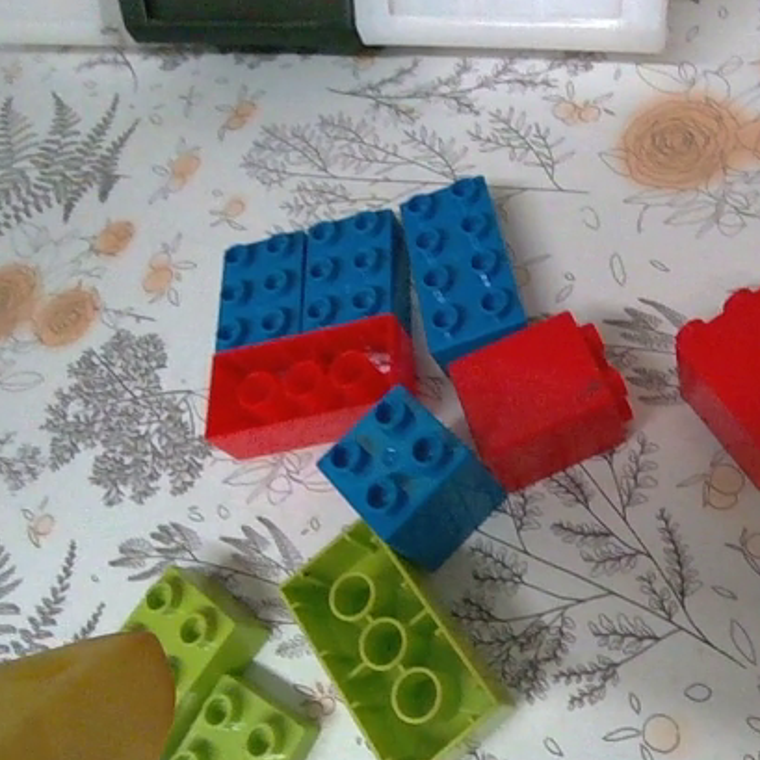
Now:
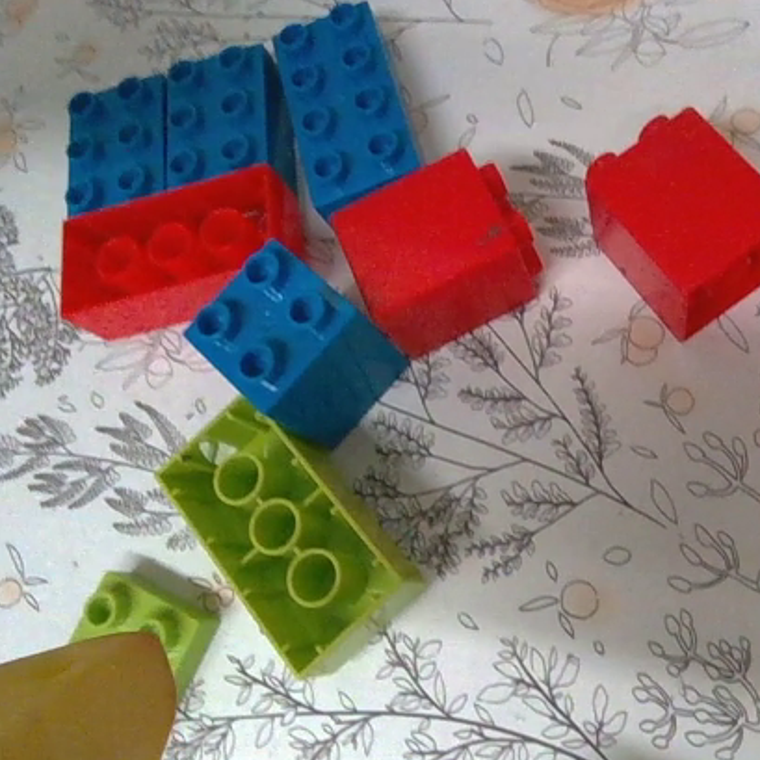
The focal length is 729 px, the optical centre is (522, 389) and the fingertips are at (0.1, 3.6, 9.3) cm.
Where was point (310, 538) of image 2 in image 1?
[414, 657]
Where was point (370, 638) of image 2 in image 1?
[461, 757]
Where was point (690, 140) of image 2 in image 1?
out of view
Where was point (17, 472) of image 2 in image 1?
[148, 574]
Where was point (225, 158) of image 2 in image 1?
[355, 307]
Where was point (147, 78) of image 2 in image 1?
[291, 234]
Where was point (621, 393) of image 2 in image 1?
[703, 534]
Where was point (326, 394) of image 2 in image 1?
[434, 523]
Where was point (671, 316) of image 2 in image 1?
[751, 467]
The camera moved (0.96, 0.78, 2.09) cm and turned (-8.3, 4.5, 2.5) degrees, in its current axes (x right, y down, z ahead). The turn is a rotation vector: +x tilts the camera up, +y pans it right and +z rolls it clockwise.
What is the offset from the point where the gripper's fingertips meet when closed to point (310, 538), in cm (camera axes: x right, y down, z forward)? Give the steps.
Same point in image 1: (414, 657)
Lens distortion: small
Without the rotation = (414, 657) rotated by (8.3, -4.5, -2.5) degrees = (370, 551)
Shift in x = 370 − 310 = 60 px
Pixels from centre = 370 − 522 = -152 px
Depth = (focal length × move right − pixels from centre × move ahead) / shift = (729 × 0.96 − (-152) × 2.09) / 60 = (699.84 − (-317.68)) / 60 = 1017.52 / 60 = 17.0 cm
Right of the camera = (x − centre x) × depth / focal length = (310 − 522) × 17.0 / 729 = -4.9 cm
Down from the camera = (y − centre y) × depth / focal length = (538 − 389) × 17.0 / 729 = 3.5 cm
From the fingertips = (right, down, depth) − fingertips = (-4.9, 3.5, 17.0) − (0.1, 3.6, 9.3) = (-5.0, -0.1, 7.7) cm
If I closed now, would that point be between the fingertips? no
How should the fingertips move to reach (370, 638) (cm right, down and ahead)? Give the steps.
Same point in image 1: (461, 757)
Lens distortion: small
Without the rotation = (461, 757) rotated by (8.3, -4.5, -2.5) degrees = (421, 639)
Shift in x = 421 − 370 = 51 px
Pixels from centre = 421 − 522 = -101 px
Depth = (focal length × move right − pixels from centre × move ahead) / shift = (729 × 0.96 − (-101) × 2.09) / 51 = (699.84 − (-211.09)) / 51 = 910.93 / 51 = 17.9 cm
Right of the camera = (x − centre x) × depth / focal length = (370 − 522) × 17.9 / 729 = -3.7 cm
Down from the camera = (y − centre y) × depth / focal length = (638 − 389) × 17.9 / 729 = 6.1 cm
From the fingertips = (right, down, depth) − fingertips = (-3.7, 6.1, 17.9) − (0.1, 3.6, 9.3) = (-3.8, 2.5, 8.6) cm
If I closed now, would that point be between the fingertips? no
